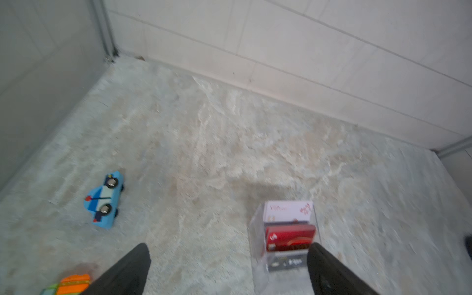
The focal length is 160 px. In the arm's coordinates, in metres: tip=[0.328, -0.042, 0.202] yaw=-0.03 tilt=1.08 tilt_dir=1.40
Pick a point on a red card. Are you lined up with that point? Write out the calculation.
Red card: at (289, 236)
Going straight down, the gripper lands at: (192, 268)
Error right in the image ~ 0.140 m
Error up in the image ~ 0.037 m
Image right, in the arm's axes = (cos(yaw), sin(yaw)) = (cos(-0.03), sin(-0.03)) = (1.000, -0.030)
Image up, in the arm's axes = (-sin(yaw), cos(yaw)) = (0.030, 1.000)
Move = error right * image right + error up * image up = 0.140 * (1.000, -0.030) + 0.037 * (0.030, 1.000) = (0.141, 0.033) m
Target = tip + move = (0.328, -0.042) + (0.141, 0.033) = (0.469, -0.009) m
Distance to move = sqrt(0.141**2 + 0.033**2) = 0.145 m
Lined up (within 0.02 m)? 0.145 >= 0.02, so no
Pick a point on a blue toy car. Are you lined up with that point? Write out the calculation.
Blue toy car: at (106, 199)
Going straight down, the gripper lands at: (192, 268)
Error right in the image ~ -0.140 m
Error up in the image ~ 0.082 m
Image right, in the arm's axes = (cos(yaw), sin(yaw)) = (cos(-0.03), sin(-0.03)) = (1.000, -0.030)
Image up, in the arm's axes = (-sin(yaw), cos(yaw)) = (0.030, 1.000)
Move = error right * image right + error up * image up = -0.140 * (1.000, -0.030) + 0.082 * (0.030, 1.000) = (-0.138, 0.086) m
Target = tip + move = (0.328, -0.042) + (-0.138, 0.086) = (0.190, 0.044) m
Distance to move = sqrt((-0.138)**2 + 0.086**2) = 0.163 m
Lined up (within 0.02 m)? 0.163 >= 0.02, so no
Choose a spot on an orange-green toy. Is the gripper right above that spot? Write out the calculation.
Orange-green toy: at (69, 284)
Going straight down, the gripper lands at: (192, 268)
Error right in the image ~ -0.144 m
Error up in the image ~ -0.016 m
Image right, in the arm's axes = (cos(yaw), sin(yaw)) = (cos(-0.03), sin(-0.03)) = (1.000, -0.030)
Image up, in the arm's axes = (-sin(yaw), cos(yaw)) = (0.030, 1.000)
Move = error right * image right + error up * image up = -0.144 * (1.000, -0.030) + (-0.016) * (0.030, 1.000) = (-0.144, -0.012) m
Target = tip + move = (0.328, -0.042) + (-0.144, -0.012) = (0.184, -0.054) m
Distance to move = sqrt((-0.144)**2 + (-0.012)**2) = 0.144 m
Lined up (within 0.02 m)? 0.144 >= 0.02, so no
